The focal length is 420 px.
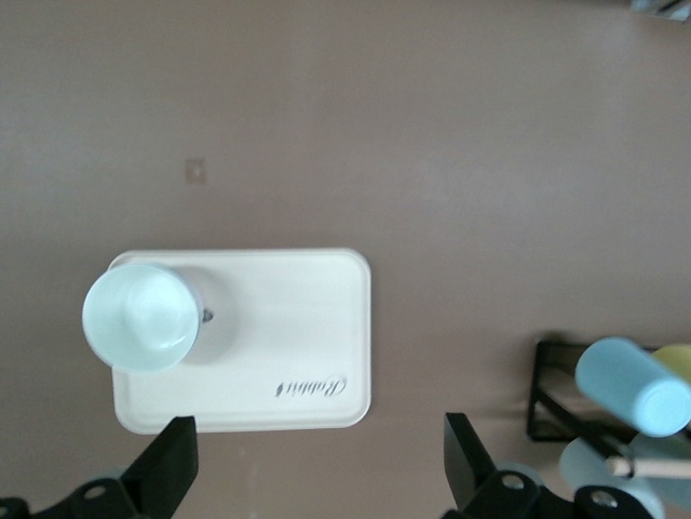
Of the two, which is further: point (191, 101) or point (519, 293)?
point (519, 293)

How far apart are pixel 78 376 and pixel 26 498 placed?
170 millimetres

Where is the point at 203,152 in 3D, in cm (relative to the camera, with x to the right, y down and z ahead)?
(-16.7, -12.8, 48.0)

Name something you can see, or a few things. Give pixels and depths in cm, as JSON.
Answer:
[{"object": "upright pale cup", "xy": [140, 318], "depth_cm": 48.2}]

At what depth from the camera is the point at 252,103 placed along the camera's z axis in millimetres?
477

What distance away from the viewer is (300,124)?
0.483m

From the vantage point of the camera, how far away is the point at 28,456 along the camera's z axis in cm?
51.0

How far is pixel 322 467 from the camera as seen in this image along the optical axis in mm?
535

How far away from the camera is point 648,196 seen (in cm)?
52.0

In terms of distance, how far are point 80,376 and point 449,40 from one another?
23.36 inches

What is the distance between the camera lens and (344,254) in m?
0.503

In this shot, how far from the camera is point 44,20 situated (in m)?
0.453

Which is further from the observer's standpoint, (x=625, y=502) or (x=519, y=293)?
(x=519, y=293)

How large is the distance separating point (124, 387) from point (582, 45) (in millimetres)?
685

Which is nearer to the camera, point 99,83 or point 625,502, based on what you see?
point 625,502

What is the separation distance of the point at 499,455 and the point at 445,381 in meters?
0.130

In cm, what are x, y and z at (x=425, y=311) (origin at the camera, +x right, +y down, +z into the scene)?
(9.6, 5.9, 52.0)

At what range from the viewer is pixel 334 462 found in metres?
0.536
